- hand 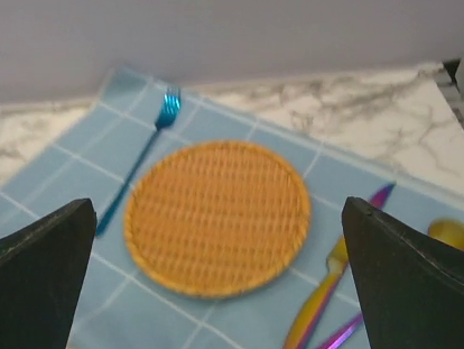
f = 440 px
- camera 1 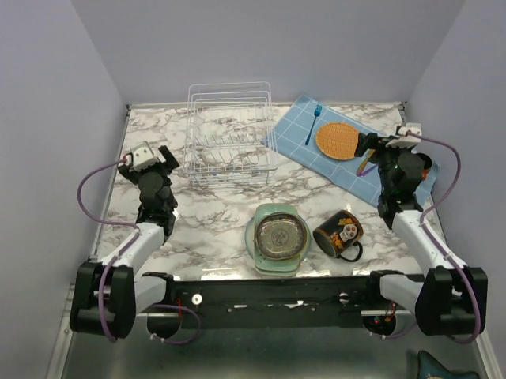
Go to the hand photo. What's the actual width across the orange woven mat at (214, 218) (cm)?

about 17.7cm

